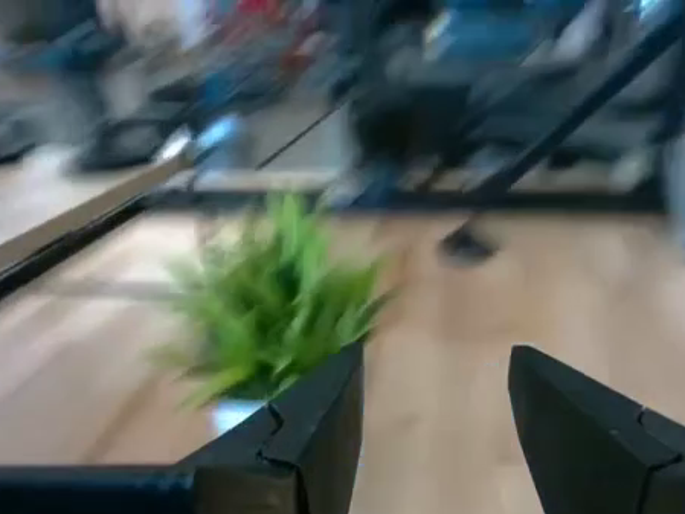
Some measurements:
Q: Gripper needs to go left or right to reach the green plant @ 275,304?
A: Left
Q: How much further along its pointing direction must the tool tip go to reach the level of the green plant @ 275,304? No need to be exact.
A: 121 millimetres
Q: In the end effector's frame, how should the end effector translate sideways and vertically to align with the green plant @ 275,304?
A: Left: 67 millimetres / down: 36 millimetres
